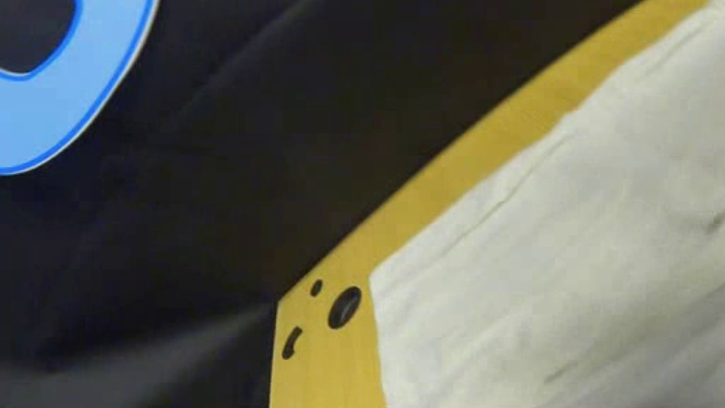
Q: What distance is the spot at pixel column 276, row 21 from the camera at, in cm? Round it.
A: I'd say 36 cm.
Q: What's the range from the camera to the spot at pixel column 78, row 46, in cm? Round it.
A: 30 cm or so.
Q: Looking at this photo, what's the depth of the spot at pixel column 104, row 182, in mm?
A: Its depth is about 394 mm.
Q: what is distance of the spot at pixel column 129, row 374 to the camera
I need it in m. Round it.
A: Looks like 0.51 m.
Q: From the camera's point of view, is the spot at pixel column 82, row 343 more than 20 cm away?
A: Yes
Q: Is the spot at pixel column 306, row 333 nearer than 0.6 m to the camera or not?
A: Yes
